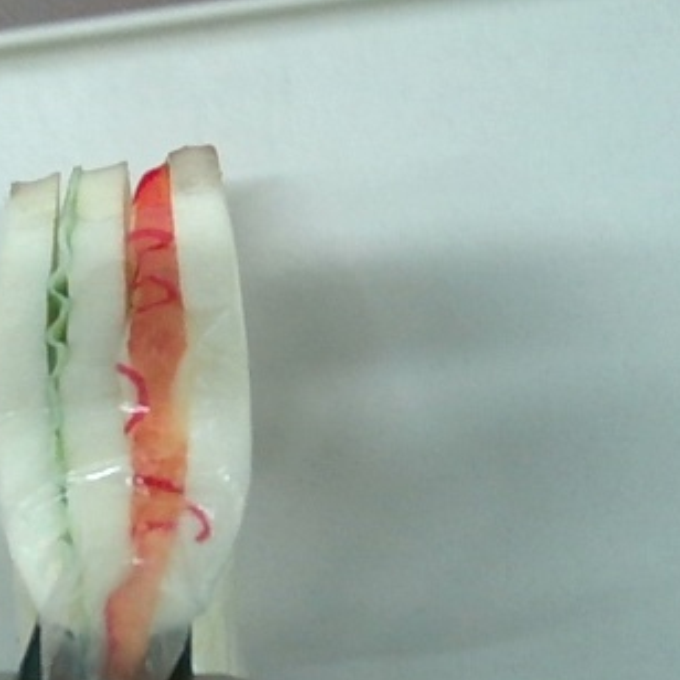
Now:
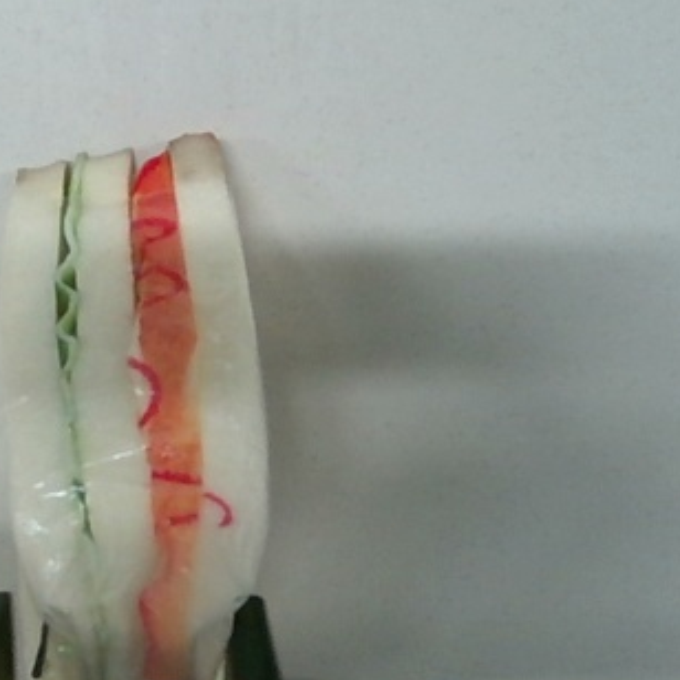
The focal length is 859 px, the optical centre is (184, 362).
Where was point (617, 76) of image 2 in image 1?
[531, 159]
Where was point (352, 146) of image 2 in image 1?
[324, 229]
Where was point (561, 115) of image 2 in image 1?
[490, 193]
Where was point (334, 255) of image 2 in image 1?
[317, 316]
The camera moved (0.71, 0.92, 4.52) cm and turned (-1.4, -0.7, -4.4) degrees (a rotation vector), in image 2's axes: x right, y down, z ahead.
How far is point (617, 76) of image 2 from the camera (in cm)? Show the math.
Match in image 1: (531, 159)
Lens distortion: small
With the camera's turn undone = (531, 159) rotated by (1.4, 0.7, 4.4) degrees = (561, 164)
Disparity in y = 164 − 76 = 88 px
Pixels from centre = 164 − 362 = -198 px
Depth = (focal length × move down − pixels from centre × move ahead) / disparity = (859 × 0.92 − (-198) × 4.52) / 88 = (790.28 − (-894.96)) / 88 = 1685.24 / 88 = 19.2 cm
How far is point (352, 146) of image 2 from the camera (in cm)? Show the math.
Match in image 1: (324, 229)
Lens distortion: small
With the camera's turn undone = (324, 229) rotated by (1.4, 0.7, 4.4) degrees = (346, 219)
Disparity in y = 219 − 146 = 73 px
Pixels from centre = 219 − 362 = -143 px
Depth = (focal length × move down − pixels from centre × move ahead) / disparity = (859 × 0.92 − (-143) × 4.52) / 73 = (790.28 − (-646.36)) / 73 = 1436.64 / 73 = 19.7 cm
